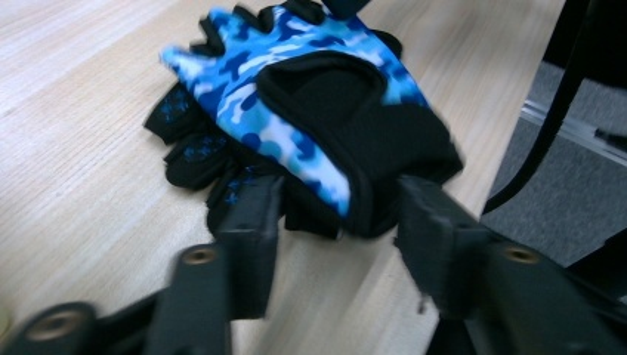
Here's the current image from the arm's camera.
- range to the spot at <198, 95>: 13 cm
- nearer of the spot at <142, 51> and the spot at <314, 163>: the spot at <314, 163>
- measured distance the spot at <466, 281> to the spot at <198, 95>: 11 cm
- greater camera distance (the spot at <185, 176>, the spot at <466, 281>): the spot at <185, 176>
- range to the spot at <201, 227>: 12 cm
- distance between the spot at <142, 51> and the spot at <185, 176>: 8 cm
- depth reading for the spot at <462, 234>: 7 cm
